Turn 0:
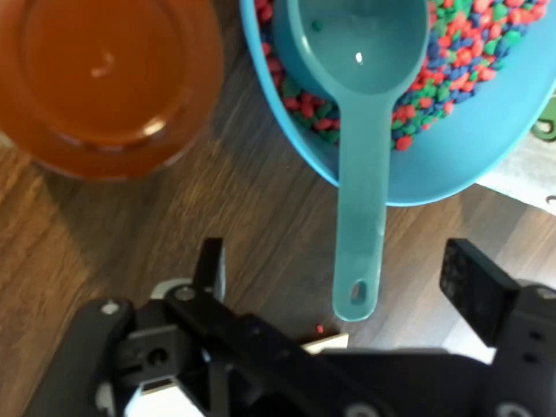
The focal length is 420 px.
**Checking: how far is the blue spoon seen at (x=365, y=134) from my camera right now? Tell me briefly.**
Roughly 15.8 cm from the viewpoint.

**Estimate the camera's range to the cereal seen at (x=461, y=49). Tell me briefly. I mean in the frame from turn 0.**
20.6 cm from the camera.

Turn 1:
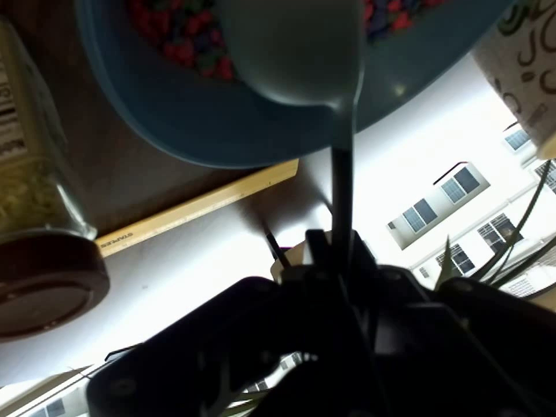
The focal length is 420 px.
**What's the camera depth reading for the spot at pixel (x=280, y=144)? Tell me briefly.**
19.9 cm or so.

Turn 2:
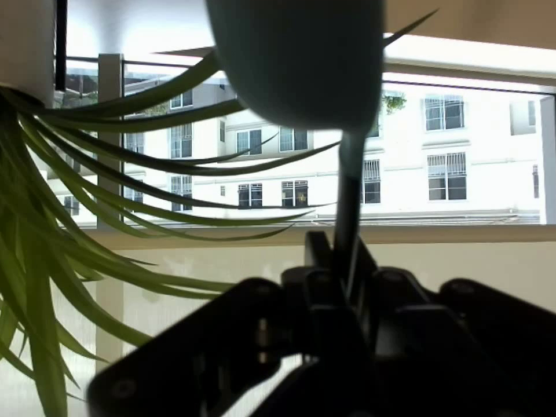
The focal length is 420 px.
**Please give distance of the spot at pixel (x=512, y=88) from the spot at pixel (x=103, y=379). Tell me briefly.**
Straight line: 134.9 cm.

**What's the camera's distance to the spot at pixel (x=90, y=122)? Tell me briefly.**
Roughly 25.4 cm from the viewpoint.

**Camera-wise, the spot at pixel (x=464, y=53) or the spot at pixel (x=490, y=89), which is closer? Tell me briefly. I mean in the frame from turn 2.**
It's the spot at pixel (x=464, y=53).

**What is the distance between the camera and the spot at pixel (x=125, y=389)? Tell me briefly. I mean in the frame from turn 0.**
The camera is 10.5 cm from the spot at pixel (x=125, y=389).

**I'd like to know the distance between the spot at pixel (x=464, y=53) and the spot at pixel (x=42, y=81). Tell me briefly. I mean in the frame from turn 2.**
roughly 96.3 cm

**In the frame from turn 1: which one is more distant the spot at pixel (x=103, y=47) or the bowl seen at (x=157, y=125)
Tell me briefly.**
The bowl seen at (x=157, y=125), by depth.

